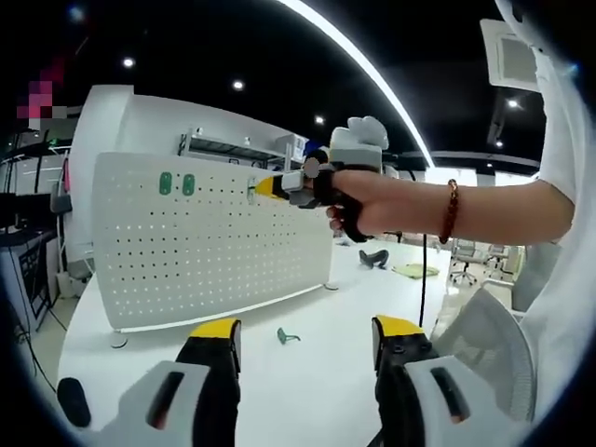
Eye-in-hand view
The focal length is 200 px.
Input: What's the depth of the surface at column 195, row 282 in this frame in millimeters? Leave out the unit.
Output: 379
Input: Calculate the distance from the surface at column 291, row 196 to the surface at column 321, row 121. Measure in millimeters. Leave out the unit.
Output: 4016
Input: Work out which of the surface at column 461, row 215 and the surface at column 291, row 196 is closer to the camera.
Output: surface at column 461, row 215
Input: please estimate depth for the surface at column 321, row 121
Measure in millimeters. Leave out the unit.
Output: 3623
Input: Give the depth of the surface at column 369, row 82 relative to the camera. Measure in millimeters. Leave out the unit.
Output: 2278
